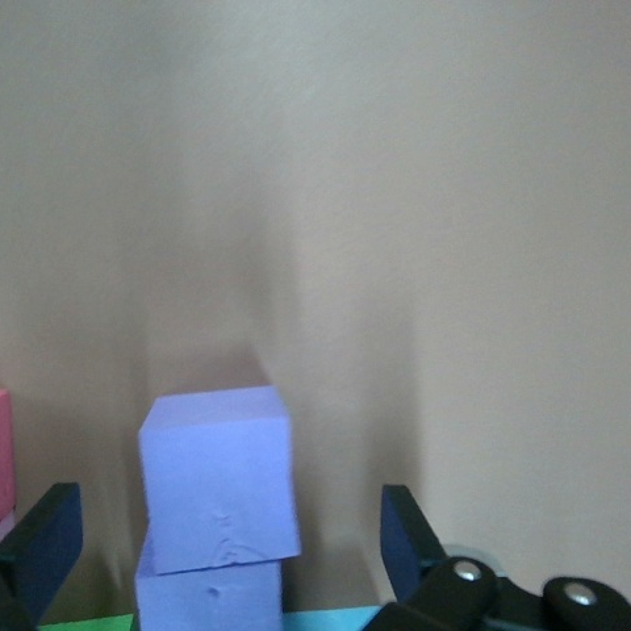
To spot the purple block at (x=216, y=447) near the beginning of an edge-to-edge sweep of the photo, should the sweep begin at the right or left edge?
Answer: left
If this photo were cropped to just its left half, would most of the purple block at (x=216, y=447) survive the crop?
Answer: yes
